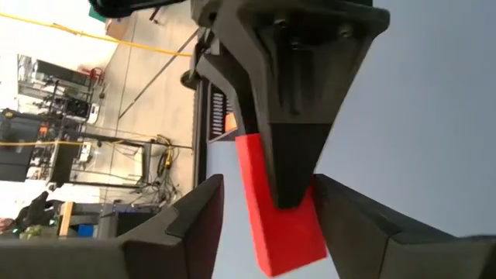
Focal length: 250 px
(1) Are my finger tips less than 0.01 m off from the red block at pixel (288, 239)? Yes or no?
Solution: no
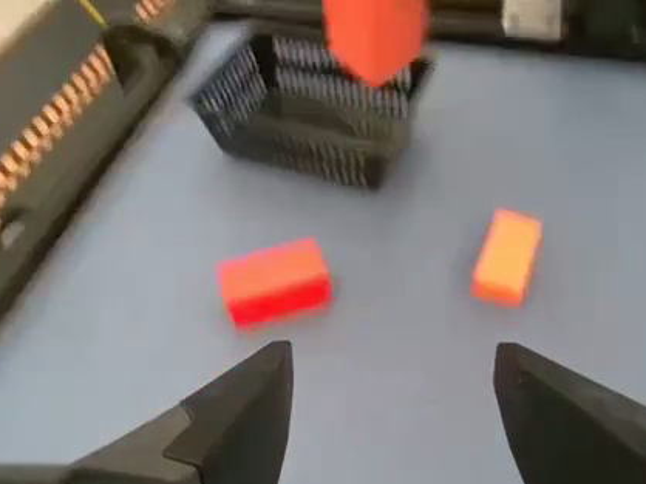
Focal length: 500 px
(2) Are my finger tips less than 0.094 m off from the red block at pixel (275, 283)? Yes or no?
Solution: no
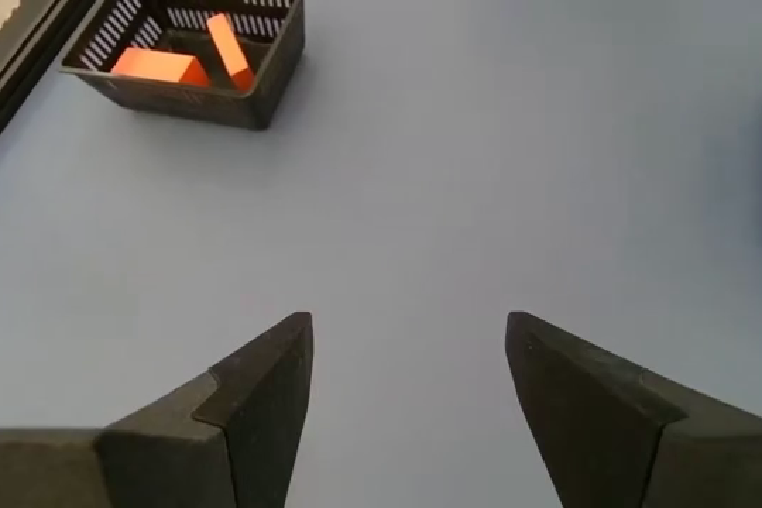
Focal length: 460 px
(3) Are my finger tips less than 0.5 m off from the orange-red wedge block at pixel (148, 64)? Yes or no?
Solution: yes
